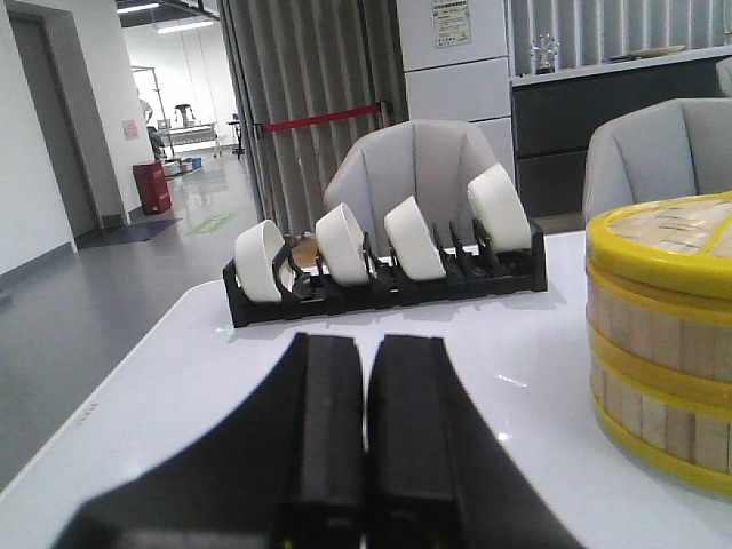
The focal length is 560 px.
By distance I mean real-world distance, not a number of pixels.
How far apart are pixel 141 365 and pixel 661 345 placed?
547mm

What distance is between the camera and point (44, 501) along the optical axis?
1.440 feet

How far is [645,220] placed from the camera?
0.407m

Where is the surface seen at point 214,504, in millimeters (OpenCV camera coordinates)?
(-18, 30, 67)

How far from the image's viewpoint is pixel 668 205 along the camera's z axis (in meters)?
0.422

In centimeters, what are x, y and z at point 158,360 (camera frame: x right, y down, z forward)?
(-24.6, 13.2, 66.5)

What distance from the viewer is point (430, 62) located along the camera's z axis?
317.8cm

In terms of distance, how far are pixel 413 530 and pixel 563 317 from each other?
59.0 centimetres

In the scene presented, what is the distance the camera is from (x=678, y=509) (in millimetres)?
344

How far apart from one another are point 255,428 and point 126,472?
0.447 meters

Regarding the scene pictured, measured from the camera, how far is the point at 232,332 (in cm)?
71.8

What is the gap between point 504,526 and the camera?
0.070 m

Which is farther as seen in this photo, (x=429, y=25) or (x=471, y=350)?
(x=429, y=25)

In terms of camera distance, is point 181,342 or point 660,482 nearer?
point 660,482

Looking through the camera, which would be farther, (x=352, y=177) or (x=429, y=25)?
(x=429, y=25)

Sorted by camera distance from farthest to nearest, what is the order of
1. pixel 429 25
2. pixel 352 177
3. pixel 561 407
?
1. pixel 429 25
2. pixel 352 177
3. pixel 561 407

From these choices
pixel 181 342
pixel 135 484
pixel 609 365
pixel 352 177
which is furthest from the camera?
pixel 352 177

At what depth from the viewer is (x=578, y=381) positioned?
0.496 metres

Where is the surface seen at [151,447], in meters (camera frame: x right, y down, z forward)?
(-0.187, 0.173, 0.491)

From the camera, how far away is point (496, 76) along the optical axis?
3.158 meters

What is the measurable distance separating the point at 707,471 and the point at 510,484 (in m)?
0.347

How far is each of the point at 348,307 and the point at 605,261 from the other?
1.263 feet

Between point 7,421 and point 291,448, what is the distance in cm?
265.7
